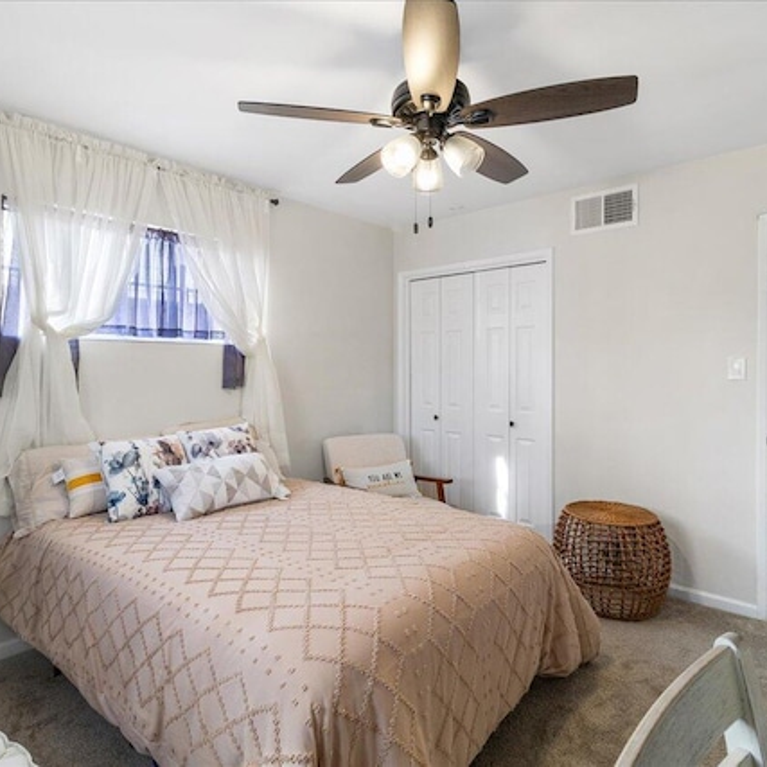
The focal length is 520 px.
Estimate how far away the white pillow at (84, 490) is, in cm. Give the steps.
Opposite edges: (80, 457), (89, 515)
Physical span ~ 25.9 cm
Apparent span = sqrt((89 - 80)**2 + (515 - 457)**2) = 59 px
Distance from the camera = focal length * physical span / apparent span = 520 * 25.9 / 59 = 228.3 cm
